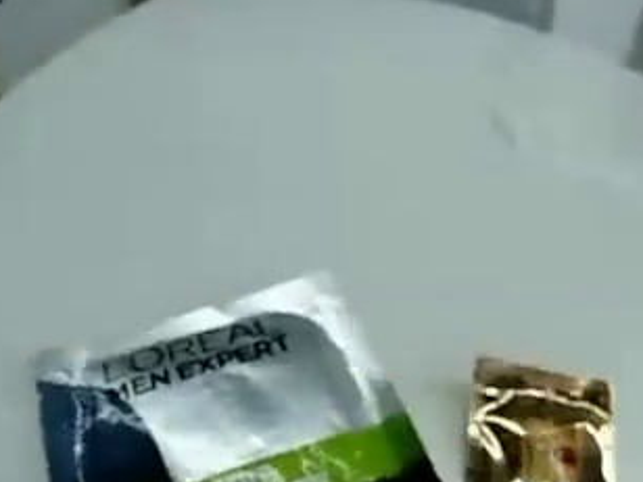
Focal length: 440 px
<question>Which one is closer to the lens, point [213, 341] or the desk near [345, 167], in this image?
a: the desk near [345, 167]
b: point [213, 341]</question>
<answer>b</answer>
<question>Which one is closer to the lens, point [165, 430] or point [264, 218], in this image?
a: point [264, 218]
b: point [165, 430]</question>
<answer>b</answer>
<question>Which one is closer to the lens, point [418, 220] or point [276, 443], in this image?
a: point [276, 443]
b: point [418, 220]</question>
<answer>a</answer>
